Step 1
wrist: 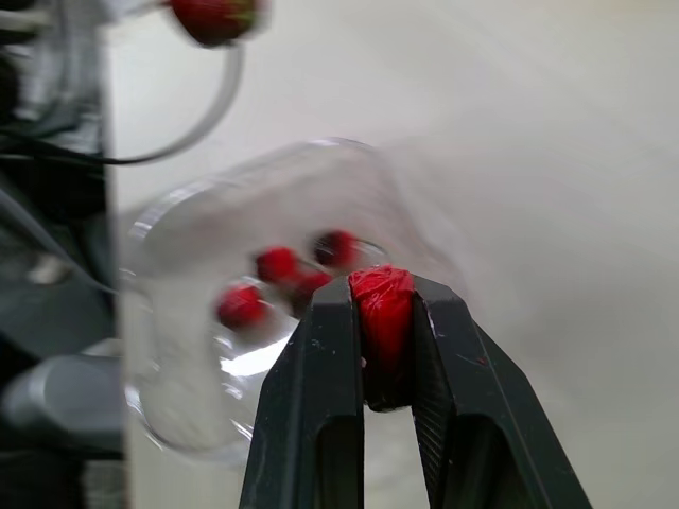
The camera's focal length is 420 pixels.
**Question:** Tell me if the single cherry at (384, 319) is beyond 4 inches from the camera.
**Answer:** nope

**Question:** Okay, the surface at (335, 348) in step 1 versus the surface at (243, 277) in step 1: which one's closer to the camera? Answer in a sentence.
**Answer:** For the surface at (335, 348) in step 1 versus the surface at (243, 277) in step 1, closer to the camera is the surface at (335, 348) in step 1.

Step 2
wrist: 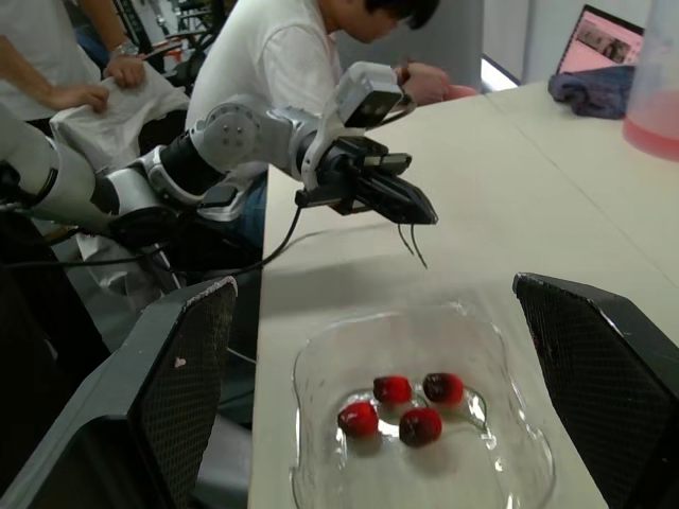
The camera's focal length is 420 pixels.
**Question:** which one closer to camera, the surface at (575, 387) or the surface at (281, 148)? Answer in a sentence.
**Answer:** Comparing the surface at (575, 387) with the surface at (281, 148), the nearer to the camera is the surface at (575, 387).

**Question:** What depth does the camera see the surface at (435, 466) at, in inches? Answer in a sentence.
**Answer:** The distance from the camera to the surface at (435, 466) comes out to 12.1 inches.

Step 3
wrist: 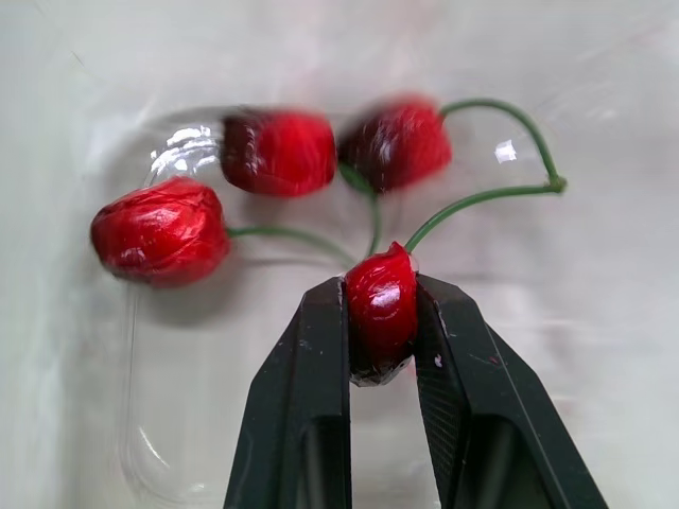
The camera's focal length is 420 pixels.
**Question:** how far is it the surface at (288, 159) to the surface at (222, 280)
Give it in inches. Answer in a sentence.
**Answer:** The segment joining the surface at (288, 159) and the surface at (222, 280) has a length of 1.7 inches.

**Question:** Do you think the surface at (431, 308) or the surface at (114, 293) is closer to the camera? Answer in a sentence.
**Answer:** Between the surface at (431, 308) and the surface at (114, 293), the lens is nearest to the surface at (431, 308).

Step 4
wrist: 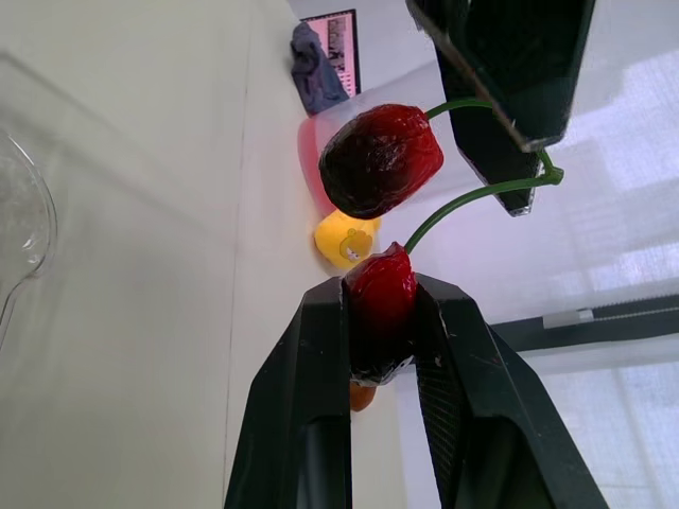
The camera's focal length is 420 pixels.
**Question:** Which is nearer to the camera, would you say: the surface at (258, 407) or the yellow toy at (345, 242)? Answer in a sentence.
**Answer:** Weighing the surface at (258, 407) against the yellow toy at (345, 242) for camera distance, the nearer is the surface at (258, 407).

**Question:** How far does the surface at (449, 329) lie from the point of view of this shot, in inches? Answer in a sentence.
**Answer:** The depth of the surface at (449, 329) is 2.7 inches.

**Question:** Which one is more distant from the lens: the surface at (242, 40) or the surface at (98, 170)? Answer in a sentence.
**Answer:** Between the surface at (242, 40) and the surface at (98, 170), the more distant from the lens is the surface at (242, 40).

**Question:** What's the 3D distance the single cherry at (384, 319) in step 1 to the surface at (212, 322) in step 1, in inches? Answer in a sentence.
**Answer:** The distance of the single cherry at (384, 319) in step 1 from the surface at (212, 322) in step 1 is about 9.3 inches.

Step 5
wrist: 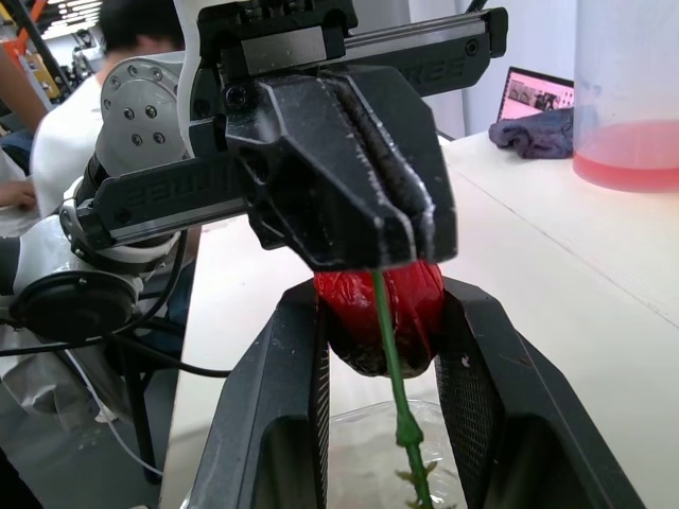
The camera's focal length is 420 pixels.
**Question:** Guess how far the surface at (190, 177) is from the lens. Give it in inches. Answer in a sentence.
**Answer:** The distance from the camera to the surface at (190, 177) comes out to 4.2 inches.

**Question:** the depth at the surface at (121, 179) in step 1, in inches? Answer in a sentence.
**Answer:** The depth of the surface at (121, 179) in step 1 is 15.7 inches.

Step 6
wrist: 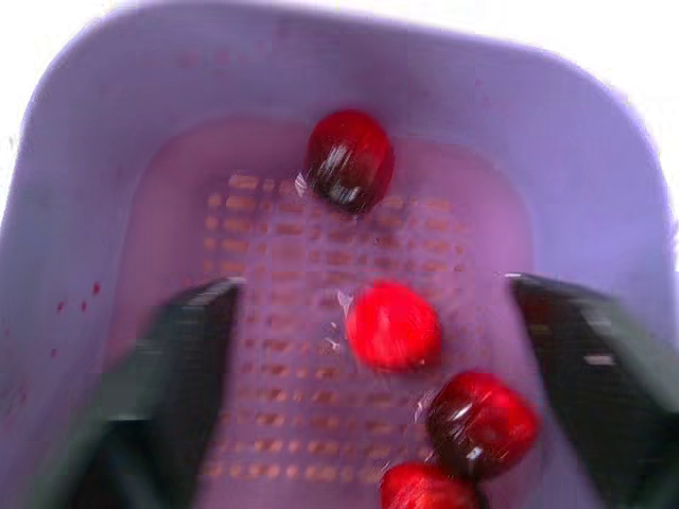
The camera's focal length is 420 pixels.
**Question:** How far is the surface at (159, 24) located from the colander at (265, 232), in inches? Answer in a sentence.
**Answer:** In the real scene, the surface at (159, 24) and the colander at (265, 232) are separated by 2.7 inches, point to point.

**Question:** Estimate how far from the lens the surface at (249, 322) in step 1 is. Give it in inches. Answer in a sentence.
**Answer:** The surface at (249, 322) in step 1 lies at roughly 10.9 inches from the camera.

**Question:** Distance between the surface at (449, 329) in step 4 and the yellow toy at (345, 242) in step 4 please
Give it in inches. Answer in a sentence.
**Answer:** The surface at (449, 329) in step 4 and the yellow toy at (345, 242) in step 4 sit about 17.7 inches from each other.

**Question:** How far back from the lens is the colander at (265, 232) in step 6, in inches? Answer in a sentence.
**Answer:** Looking through the camera, the colander at (265, 232) in step 6 is about 5.5 inches away.

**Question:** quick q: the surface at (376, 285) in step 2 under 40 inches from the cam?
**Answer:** yep

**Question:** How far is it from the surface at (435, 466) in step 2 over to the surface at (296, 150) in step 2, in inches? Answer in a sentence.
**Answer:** The direct distance between the surface at (435, 466) in step 2 and the surface at (296, 150) in step 2 works out to 11.3 inches.

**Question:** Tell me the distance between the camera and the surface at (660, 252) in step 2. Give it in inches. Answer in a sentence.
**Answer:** Measured from the camera, the surface at (660, 252) in step 2 is 16.1 inches away.

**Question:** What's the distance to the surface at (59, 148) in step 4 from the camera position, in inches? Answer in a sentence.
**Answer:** The surface at (59, 148) in step 4 appears at a camera distance of 10.0 inches.

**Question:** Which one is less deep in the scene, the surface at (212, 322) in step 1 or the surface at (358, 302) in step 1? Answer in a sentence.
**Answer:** Of the surface at (212, 322) in step 1 and the surface at (358, 302) in step 1, nearest the camera position is the surface at (358, 302) in step 1.

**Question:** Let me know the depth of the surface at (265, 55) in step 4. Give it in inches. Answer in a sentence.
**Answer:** From the lens, the surface at (265, 55) in step 4 is about 21.4 inches away.

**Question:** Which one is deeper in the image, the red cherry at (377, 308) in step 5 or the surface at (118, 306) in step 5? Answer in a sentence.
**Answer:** Of the two, the surface at (118, 306) in step 5 and the red cherry at (377, 308) in step 5, the farther is the surface at (118, 306) in step 5.

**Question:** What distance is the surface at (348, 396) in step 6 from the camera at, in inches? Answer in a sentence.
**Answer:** Looking through the camera, the surface at (348, 396) in step 6 is about 5.4 inches away.

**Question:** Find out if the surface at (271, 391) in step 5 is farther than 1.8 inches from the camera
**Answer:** yep

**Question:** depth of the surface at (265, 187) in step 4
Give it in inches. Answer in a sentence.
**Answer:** The surface at (265, 187) in step 4 appears at a camera distance of 18.1 inches.

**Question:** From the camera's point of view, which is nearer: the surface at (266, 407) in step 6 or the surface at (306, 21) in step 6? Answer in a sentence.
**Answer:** Comparing how far the surface at (266, 407) in step 6 and the surface at (306, 21) in step 6 are from the camera, the nearer is the surface at (306, 21) in step 6.

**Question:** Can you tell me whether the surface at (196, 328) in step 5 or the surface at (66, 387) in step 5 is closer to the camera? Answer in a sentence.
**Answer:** Comparing the surface at (196, 328) in step 5 with the surface at (66, 387) in step 5, the nearer to the camera is the surface at (196, 328) in step 5.

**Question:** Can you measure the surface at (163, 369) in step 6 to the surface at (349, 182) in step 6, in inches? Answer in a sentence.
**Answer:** Going straight from the surface at (163, 369) in step 6 to the surface at (349, 182) in step 6 covers 3.1 inches.

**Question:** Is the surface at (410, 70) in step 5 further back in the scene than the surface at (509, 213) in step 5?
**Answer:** nope

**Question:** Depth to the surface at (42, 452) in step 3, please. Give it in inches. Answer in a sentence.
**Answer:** Seen from the camera, the surface at (42, 452) in step 3 lies at a depth of 4.6 inches.

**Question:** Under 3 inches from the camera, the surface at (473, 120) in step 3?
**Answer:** nope

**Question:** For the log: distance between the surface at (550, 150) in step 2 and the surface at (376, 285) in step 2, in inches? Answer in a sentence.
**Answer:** Measured point to point, the surface at (550, 150) in step 2 and the surface at (376, 285) in step 2 are 13.5 inches apart.

